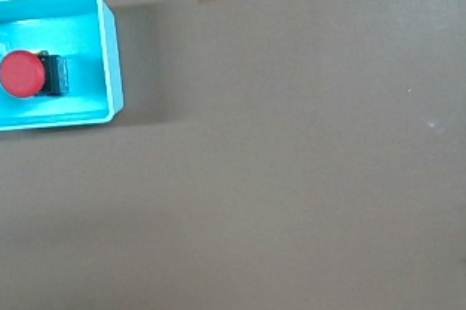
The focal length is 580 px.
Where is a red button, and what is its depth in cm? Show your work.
Location: (20, 70)
Opposite edges: (21, 51), (21, 97)
Span in the image = 97 − 51 = 46 px
True span ≈ 3.7 cm
Distance = focal length × true span ÷ span in the image = 580 × 3.7 ÷ 46 = 46.7 cm
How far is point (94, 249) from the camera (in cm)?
57.5
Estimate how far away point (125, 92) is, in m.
0.546
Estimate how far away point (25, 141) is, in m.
0.559
